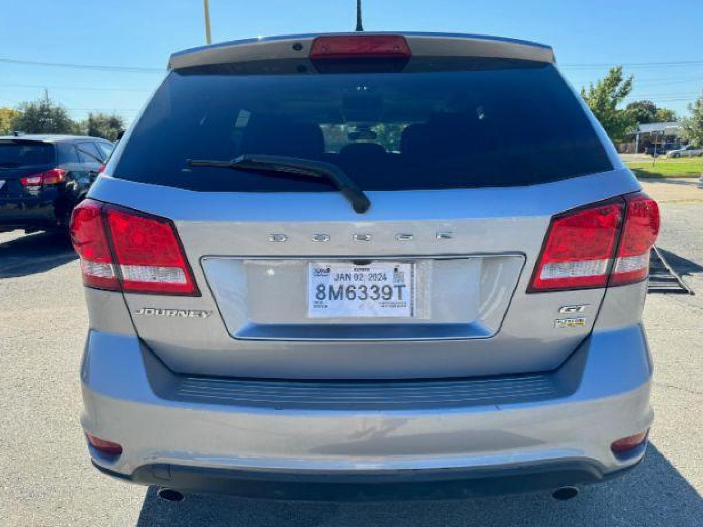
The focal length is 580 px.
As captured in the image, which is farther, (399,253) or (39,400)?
(39,400)

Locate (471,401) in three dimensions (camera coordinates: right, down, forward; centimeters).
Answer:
(34, 40, 164)

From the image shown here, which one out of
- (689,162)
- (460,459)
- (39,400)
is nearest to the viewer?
(460,459)

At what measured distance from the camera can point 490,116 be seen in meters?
1.91

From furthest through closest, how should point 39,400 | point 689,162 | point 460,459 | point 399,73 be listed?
point 689,162 → point 39,400 → point 399,73 → point 460,459

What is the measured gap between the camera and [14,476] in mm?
2654

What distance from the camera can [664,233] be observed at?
9.33 meters

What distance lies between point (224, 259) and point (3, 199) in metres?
7.81

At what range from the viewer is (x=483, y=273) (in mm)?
1673

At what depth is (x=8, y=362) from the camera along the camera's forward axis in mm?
4094

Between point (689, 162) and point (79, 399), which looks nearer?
point (79, 399)

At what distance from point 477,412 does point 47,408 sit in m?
2.77

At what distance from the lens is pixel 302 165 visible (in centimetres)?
169

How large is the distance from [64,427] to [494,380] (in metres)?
2.49

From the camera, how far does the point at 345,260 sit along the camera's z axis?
1656mm

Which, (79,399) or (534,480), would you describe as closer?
(534,480)

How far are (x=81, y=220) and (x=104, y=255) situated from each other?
0.14 metres

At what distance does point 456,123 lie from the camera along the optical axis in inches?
74.8

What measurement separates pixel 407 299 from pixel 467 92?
0.81 meters

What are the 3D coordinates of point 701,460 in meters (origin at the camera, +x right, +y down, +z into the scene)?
(1.65, 0.93, 2.70)

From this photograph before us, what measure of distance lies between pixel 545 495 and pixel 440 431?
3.63 feet

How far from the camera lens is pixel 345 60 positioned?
6.72 ft

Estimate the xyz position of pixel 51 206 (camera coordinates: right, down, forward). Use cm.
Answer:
(-424, -81, 819)
